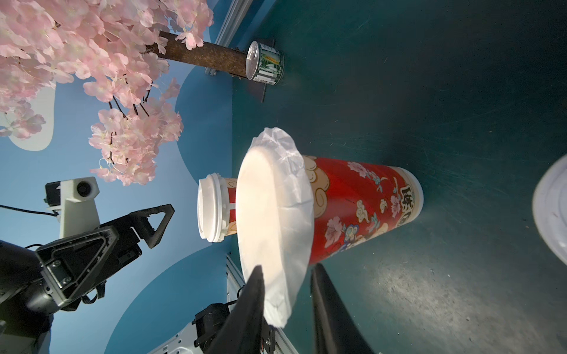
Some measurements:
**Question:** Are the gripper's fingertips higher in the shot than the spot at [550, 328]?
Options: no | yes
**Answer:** yes

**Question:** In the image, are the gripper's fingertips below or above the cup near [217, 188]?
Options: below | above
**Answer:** below

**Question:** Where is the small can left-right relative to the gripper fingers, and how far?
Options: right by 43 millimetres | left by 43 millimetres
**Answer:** left by 43 millimetres

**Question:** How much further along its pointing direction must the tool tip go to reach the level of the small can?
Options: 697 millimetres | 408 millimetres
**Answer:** 408 millimetres

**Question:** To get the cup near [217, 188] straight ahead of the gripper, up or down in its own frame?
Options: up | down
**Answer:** down

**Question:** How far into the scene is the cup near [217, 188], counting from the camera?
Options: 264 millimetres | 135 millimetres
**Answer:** 264 millimetres

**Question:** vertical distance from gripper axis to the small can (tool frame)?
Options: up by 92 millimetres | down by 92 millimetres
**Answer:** up by 92 millimetres

